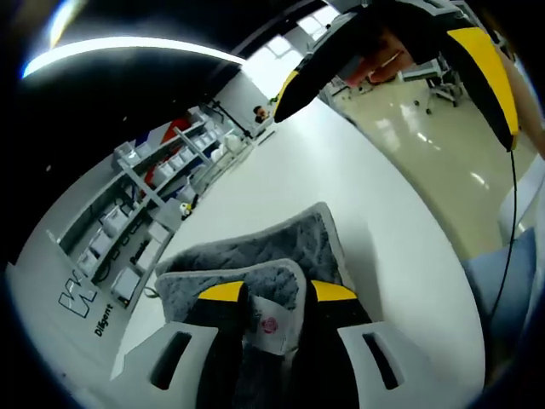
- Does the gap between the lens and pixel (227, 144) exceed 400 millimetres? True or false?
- true
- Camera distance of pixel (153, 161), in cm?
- Close to 273.9 centimetres.
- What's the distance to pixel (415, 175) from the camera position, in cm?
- It's 100.8 centimetres away.
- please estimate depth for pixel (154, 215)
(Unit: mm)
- Close to 2529 millimetres.
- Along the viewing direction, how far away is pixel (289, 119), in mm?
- 929 millimetres or so.
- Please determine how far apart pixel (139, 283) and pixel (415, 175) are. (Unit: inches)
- Straight line: 118.9 inches.
